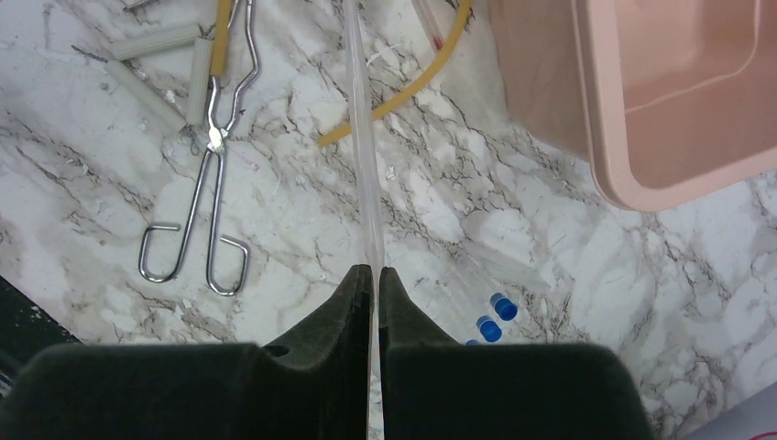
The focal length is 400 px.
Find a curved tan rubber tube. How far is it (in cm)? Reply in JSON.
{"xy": [341, 132], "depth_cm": 29.1}
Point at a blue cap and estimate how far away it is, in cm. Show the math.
Position in the image: (506, 307)
Opposite edges: (492, 295), (514, 317)
Apparent size = √((514 - 492)² + (317 - 295)²) = 31 px
Actual size ≈ 2.0 cm
Depth = focal length · actual size / apparent size = 400 · 2.0 / 31 = 25.8 cm
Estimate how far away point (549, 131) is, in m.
0.24
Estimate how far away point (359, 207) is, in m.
0.31
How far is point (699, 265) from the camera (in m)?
0.40
